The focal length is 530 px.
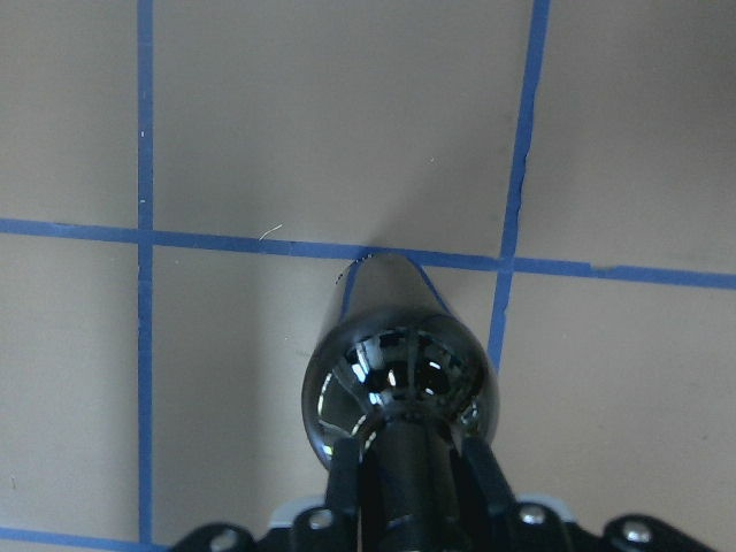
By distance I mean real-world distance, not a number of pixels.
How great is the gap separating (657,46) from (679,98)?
1.35 inches

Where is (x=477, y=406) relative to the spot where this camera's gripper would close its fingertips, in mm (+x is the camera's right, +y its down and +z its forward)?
(26, -12, 29)

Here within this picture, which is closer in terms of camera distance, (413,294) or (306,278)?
(413,294)

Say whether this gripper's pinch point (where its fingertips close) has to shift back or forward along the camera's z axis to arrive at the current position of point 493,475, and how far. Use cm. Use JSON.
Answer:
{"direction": "back", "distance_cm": 2.6}

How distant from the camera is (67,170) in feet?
1.154

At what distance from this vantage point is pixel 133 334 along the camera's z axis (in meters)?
0.371

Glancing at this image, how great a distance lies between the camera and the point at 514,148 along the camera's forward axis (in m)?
0.336

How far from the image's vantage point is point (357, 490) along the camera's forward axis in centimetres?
12.9

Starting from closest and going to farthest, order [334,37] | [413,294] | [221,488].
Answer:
[413,294] < [334,37] < [221,488]

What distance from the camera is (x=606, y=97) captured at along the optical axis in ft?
1.074

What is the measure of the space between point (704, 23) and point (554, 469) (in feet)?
0.997

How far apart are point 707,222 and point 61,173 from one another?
1.388 ft

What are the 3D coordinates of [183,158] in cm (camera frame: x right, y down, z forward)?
(-12.5, -7.5, 34.7)

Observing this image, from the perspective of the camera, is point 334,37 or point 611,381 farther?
point 611,381

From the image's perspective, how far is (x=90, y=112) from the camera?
344 millimetres

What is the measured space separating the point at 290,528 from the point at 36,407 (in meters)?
0.361

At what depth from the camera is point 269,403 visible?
37.7 centimetres

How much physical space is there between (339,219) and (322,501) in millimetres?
242

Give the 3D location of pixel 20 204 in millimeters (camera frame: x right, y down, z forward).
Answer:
(-240, -46, 358)

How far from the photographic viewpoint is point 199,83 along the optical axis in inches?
13.28

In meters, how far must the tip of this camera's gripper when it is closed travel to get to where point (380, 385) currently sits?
0.033

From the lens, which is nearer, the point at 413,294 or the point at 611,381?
the point at 413,294

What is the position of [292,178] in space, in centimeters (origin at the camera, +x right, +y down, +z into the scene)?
(-5.4, -6.1, 34.6)

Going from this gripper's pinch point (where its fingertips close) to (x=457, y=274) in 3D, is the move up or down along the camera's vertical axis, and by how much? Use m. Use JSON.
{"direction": "up", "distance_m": 0.059}

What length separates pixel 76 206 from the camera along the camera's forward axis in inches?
14.02

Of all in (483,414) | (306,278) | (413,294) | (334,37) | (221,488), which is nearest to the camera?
(483,414)

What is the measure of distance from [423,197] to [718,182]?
0.608 ft
